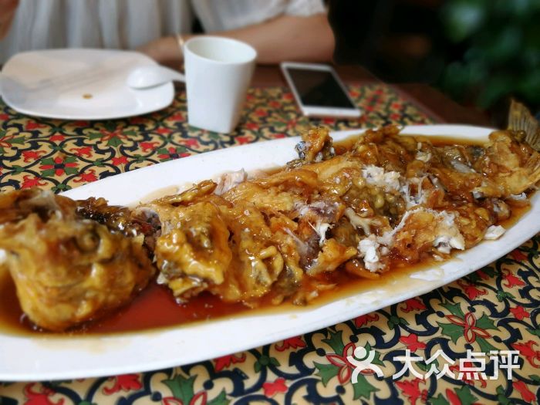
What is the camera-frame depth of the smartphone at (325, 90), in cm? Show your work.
Edges: (280, 64), (360, 115)
True size across the view ≈ 11.9 cm
Apparent size = √((360 - 280)² + (115 - 64)²) = 95 px
Focal length ≈ 420 px
Depth = focal length · true size / apparent size = 420 · 11.9 / 95 = 52.6 cm
